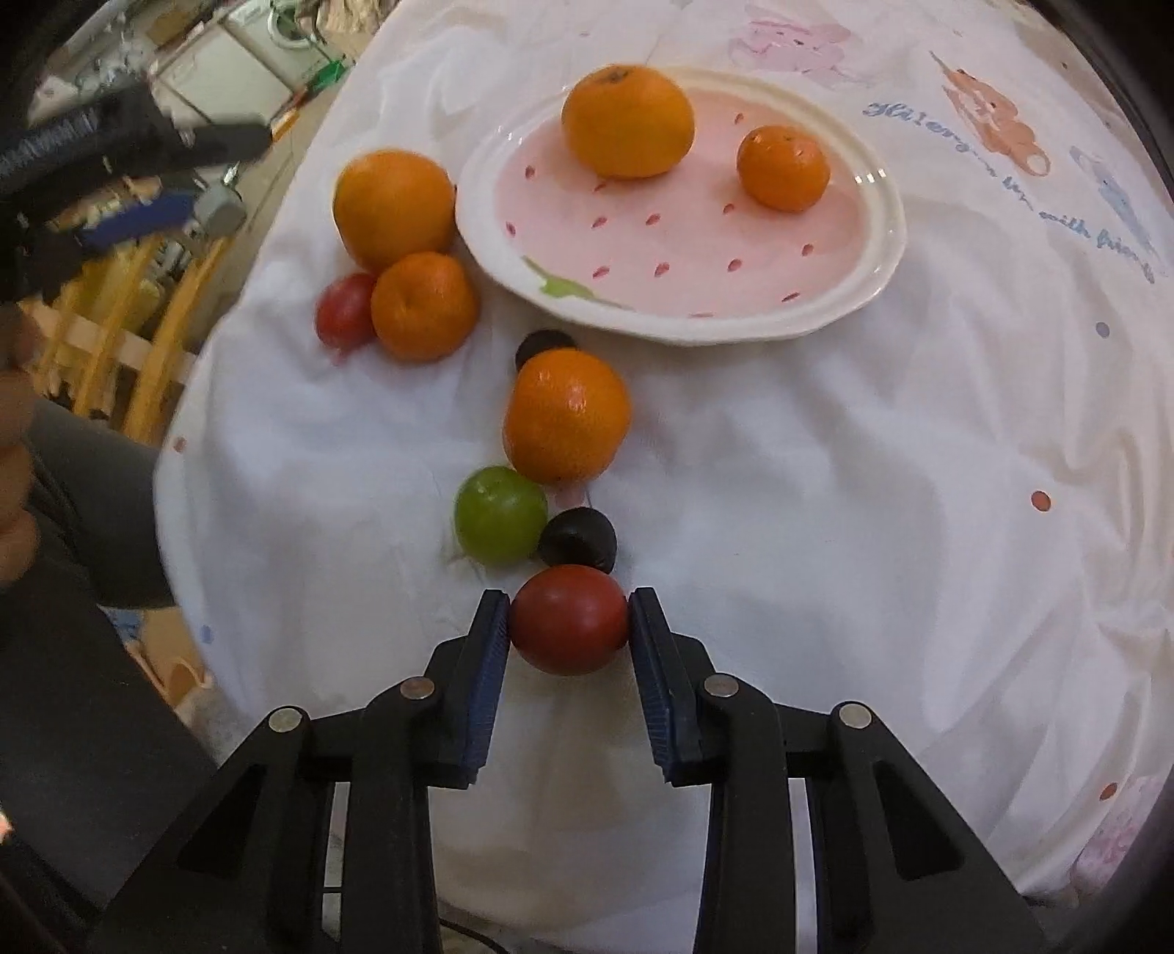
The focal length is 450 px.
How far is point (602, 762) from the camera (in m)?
0.120
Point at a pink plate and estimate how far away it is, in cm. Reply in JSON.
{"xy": [852, 288], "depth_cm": 12.7}
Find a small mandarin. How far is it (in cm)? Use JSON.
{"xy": [782, 168], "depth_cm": 13.8}
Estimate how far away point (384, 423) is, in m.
0.174
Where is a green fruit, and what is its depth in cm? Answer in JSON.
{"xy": [499, 514], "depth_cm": 13.5}
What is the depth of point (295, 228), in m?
0.199
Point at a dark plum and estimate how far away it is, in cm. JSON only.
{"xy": [578, 541], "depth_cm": 13.4}
